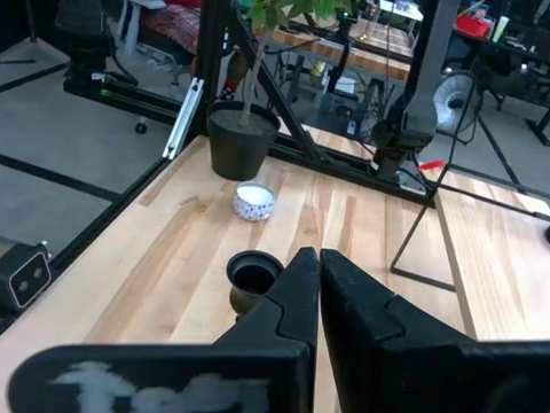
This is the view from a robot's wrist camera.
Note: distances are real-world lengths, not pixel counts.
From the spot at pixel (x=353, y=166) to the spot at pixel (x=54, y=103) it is 2.2 m.
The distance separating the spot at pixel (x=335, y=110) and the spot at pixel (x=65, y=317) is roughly 2.5 m.
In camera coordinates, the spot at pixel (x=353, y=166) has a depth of 0.7 m.
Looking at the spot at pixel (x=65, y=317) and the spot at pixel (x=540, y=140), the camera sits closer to the spot at pixel (x=65, y=317).
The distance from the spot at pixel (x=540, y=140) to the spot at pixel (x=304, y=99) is 2.8 m.
